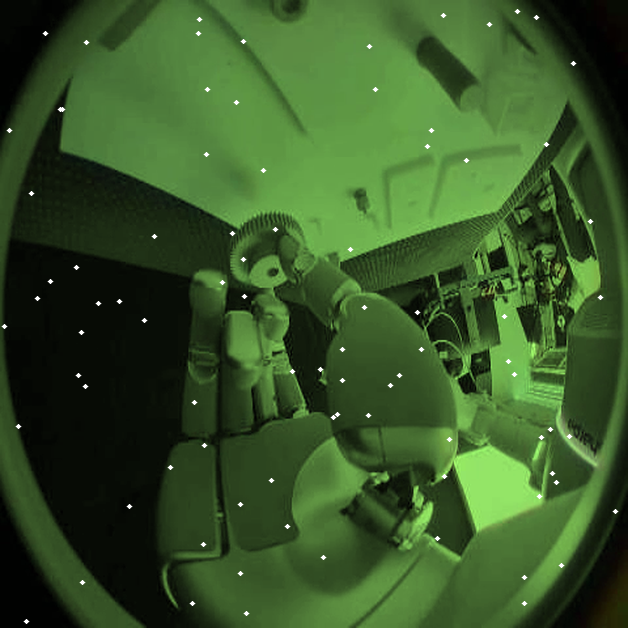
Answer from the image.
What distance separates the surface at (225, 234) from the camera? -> roughly 19.7 cm
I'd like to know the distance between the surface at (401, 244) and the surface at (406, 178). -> roughly 18.8 cm
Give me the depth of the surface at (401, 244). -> roughly 30.8 cm
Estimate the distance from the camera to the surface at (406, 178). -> roughly 13.9 cm
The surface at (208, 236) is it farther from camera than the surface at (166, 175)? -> yes
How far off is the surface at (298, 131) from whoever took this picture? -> roughly 9.6 cm
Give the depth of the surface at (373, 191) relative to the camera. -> roughly 16.4 cm
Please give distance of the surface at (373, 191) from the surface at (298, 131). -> roughly 10.2 cm
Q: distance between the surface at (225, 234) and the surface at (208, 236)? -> roughly 2.2 cm
